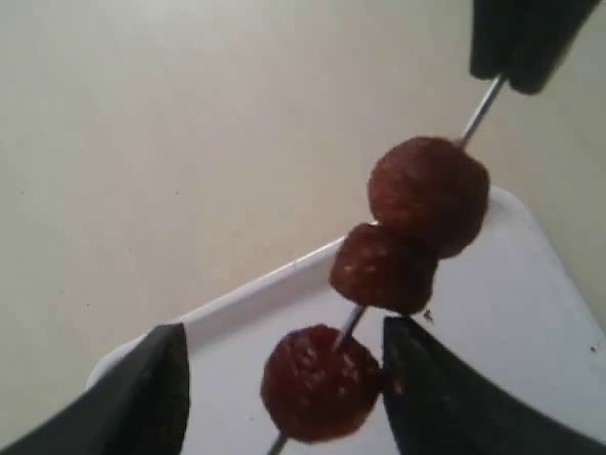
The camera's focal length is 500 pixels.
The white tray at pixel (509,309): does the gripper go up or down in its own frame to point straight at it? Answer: down
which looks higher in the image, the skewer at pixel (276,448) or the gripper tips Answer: the gripper tips
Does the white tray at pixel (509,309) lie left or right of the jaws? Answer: right
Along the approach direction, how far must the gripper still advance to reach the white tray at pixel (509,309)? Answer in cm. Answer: 11.7 centimeters
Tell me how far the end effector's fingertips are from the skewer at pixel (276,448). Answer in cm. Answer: 16.6 centimeters
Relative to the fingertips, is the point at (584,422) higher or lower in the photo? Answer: lower
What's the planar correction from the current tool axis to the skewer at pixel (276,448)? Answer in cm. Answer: left by 0.2 centimeters / down by 12.9 centimeters
